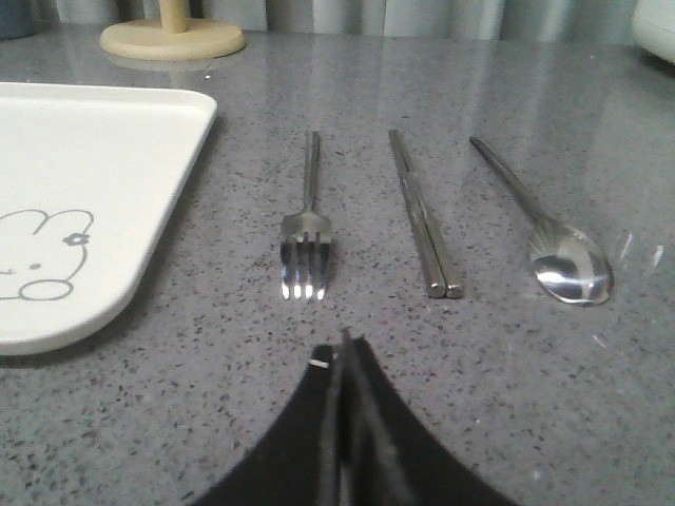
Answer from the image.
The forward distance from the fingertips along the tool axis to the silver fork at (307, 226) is 13.2 centimetres.
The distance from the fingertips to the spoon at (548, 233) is 18.9 centimetres.
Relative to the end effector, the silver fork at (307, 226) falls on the left.
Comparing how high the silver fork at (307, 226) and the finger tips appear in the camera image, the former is higher.
